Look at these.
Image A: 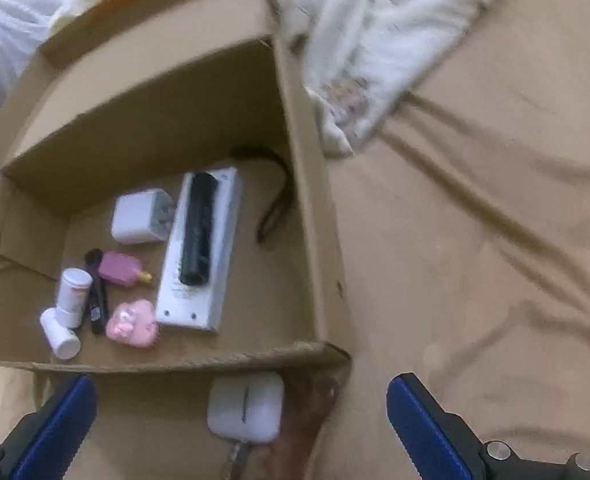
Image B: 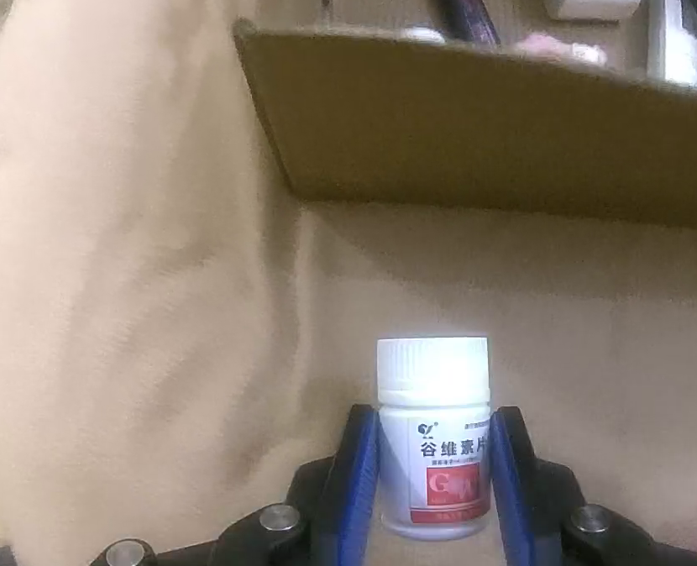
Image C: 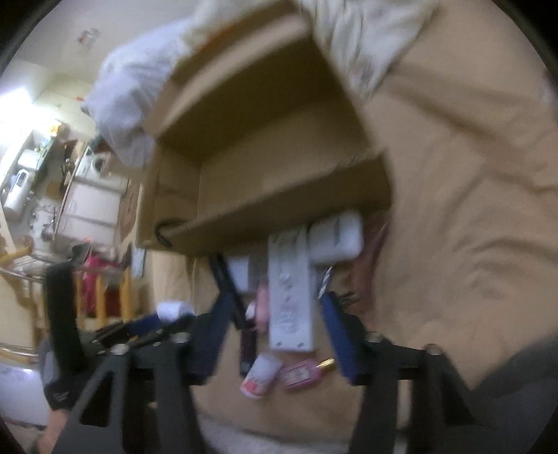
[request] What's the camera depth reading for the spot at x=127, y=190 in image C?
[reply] 224.1 cm
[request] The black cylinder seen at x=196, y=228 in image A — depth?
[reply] 22.9 cm
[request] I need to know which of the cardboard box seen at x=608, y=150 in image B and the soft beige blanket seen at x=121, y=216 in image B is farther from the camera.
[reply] the soft beige blanket
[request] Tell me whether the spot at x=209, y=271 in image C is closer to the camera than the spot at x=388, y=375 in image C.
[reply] no
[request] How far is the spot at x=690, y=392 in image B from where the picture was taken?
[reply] 16.9 cm
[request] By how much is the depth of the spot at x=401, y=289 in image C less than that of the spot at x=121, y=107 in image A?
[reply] 6.1 cm
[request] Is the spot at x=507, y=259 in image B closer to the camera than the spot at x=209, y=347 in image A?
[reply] yes
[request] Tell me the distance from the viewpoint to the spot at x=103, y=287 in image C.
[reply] 121.3 cm
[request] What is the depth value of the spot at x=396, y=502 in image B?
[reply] 10.4 cm
